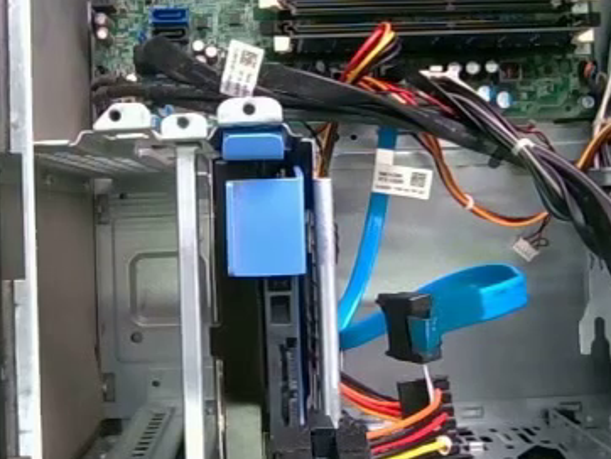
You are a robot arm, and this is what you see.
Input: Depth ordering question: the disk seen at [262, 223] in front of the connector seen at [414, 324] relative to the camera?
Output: Yes
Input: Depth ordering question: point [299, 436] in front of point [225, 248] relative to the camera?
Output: Yes
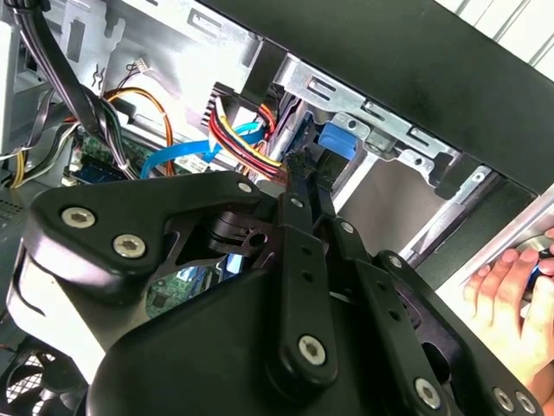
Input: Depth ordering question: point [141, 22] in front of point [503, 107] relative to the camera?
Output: No
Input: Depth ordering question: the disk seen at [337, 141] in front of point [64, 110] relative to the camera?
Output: Yes
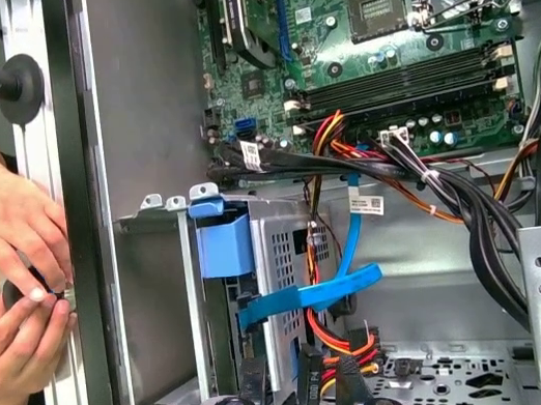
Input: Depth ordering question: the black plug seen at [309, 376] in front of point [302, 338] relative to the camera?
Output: Yes
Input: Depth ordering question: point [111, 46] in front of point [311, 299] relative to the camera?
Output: No
